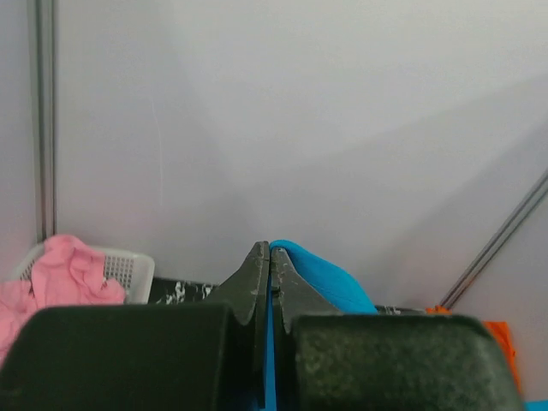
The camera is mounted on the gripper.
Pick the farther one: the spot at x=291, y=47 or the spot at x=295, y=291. spot at x=291, y=47
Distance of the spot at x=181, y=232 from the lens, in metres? 0.830
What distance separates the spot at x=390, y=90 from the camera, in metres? 0.704
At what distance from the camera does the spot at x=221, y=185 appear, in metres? 0.773
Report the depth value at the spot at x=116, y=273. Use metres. 0.804
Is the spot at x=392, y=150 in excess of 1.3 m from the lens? no
